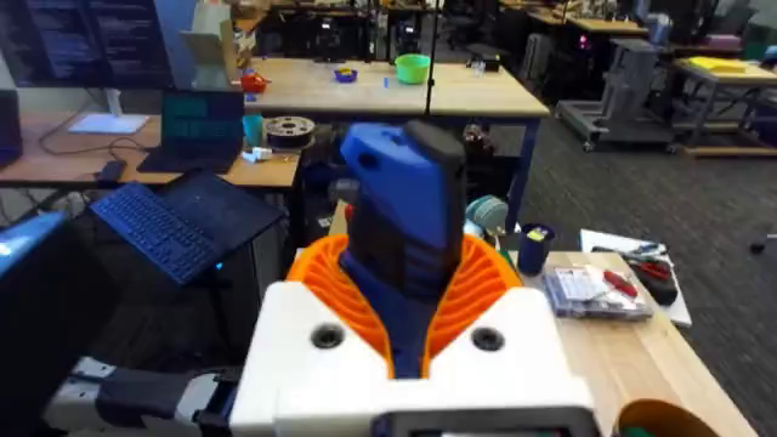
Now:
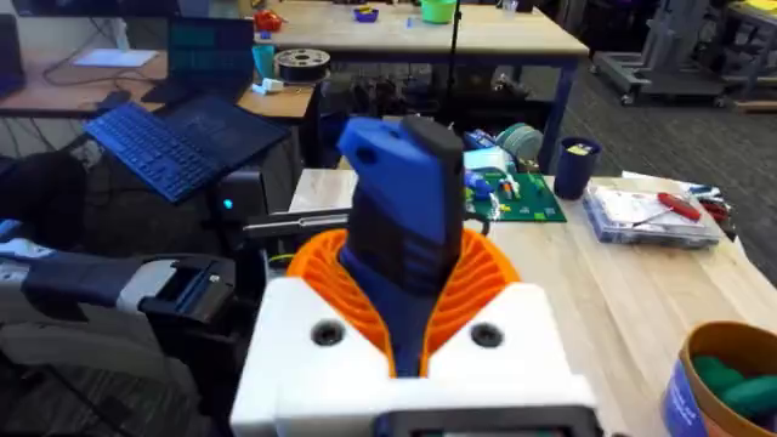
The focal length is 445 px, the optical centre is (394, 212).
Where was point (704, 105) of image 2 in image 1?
[658, 150]
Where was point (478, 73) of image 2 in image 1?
[451, 129]
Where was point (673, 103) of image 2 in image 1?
[630, 149]
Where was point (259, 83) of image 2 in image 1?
[248, 150]
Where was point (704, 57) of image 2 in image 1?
[656, 106]
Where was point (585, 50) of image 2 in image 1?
[544, 110]
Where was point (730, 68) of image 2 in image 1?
[679, 116]
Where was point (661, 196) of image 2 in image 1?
[606, 273]
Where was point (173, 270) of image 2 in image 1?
[215, 384]
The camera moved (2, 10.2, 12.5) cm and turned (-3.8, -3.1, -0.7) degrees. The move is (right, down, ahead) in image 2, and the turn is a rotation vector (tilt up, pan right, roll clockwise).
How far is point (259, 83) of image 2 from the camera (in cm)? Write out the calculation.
Match in image 1: (248, 150)
Lens distortion: small
With the camera's turn undone = (248, 150) rotated by (3.8, 3.1, 0.7) degrees = (274, 119)
Shift in y = 119 - 83 = 36 px
Pixels from centre = 119 - 212 = -93 px
Depth = (focal length * move down - pixels from centre * move ahead) / shift = (445 * 10.2 - (-93) * 12.5) / 36 = (4539 - (-1162.5)) / 36 = 5701.5 / 36 = 158.4 cm
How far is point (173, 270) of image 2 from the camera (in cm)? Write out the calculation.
Match in image 1: (215, 384)
Lens distortion: small
With the camera's turn undone = (215, 384) rotated by (3.8, 3.1, 0.7) degrees = (244, 346)
Shift in y = 346 - 270 = 76 px
Pixels from centre = 346 - 212 = 134 px
Depth = (focal length * move down - pixels from centre * move ahead) / shift = (445 * 10.2 - 134 * 12.5) / 76 = (4539 - 1675) / 76 = 2864 / 76 = 37.7 cm
